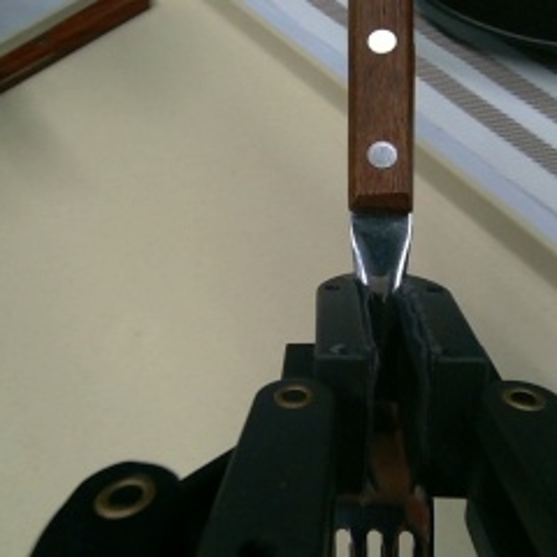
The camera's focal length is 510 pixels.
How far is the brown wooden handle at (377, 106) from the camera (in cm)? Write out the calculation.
Physical span ≈ 1.1 cm
Edge pixels: (349, 106), (411, 106)
Span in pixels = 411 − 349 = 62 px
Depth = focal length × physical span / span in pixels = 510 × 1.1 / 62 = 9.0 cm
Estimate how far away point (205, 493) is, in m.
0.062
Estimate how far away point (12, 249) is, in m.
0.215
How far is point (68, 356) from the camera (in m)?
0.191
